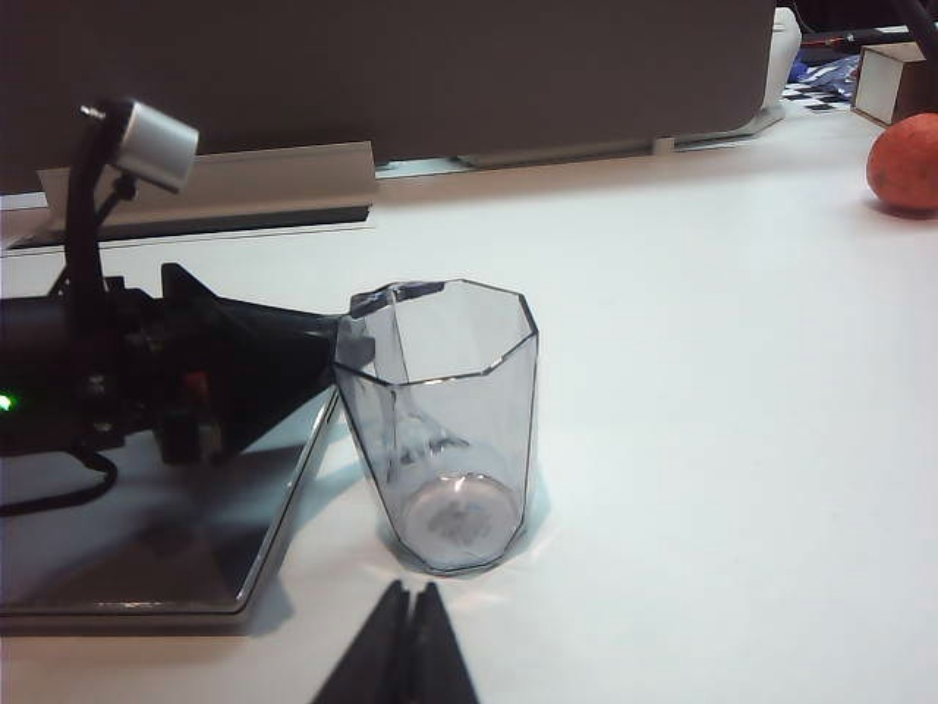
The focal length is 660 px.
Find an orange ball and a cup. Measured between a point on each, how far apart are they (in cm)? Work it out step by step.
Orange ball: pixel (903, 154), depth ≈ 52.2 cm
Cup: pixel (415, 424), depth ≈ 24.3 cm
Offset in the image plane ≈ 39.8 cm
Depth offset = 52.2 − 24.3 = 27.9 cm
Straight-line distance = √(offset in the image plane² + depth offset²) = √(39.8² + 27.9²) = 48.6 cm
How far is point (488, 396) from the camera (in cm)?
24.2
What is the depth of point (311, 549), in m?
0.298
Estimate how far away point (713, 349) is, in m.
0.407
